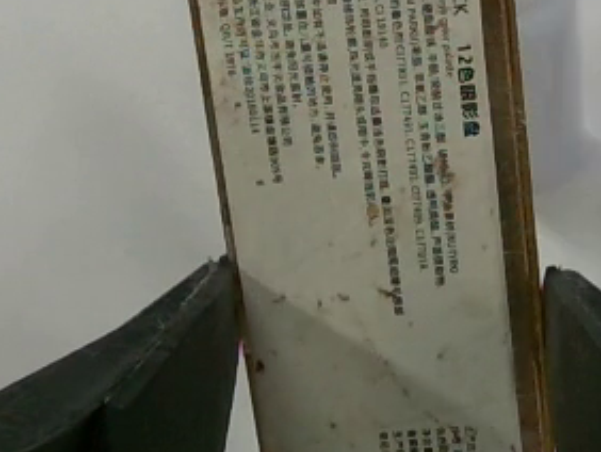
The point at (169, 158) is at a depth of 16.9 inches.
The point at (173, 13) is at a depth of 18.2 inches.
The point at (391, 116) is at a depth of 5.2 inches.
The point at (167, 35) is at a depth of 18.1 inches.
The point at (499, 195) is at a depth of 5.2 inches.
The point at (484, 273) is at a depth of 5.3 inches.
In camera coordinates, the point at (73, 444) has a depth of 3.0 inches.
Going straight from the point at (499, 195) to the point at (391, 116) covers 0.9 inches.
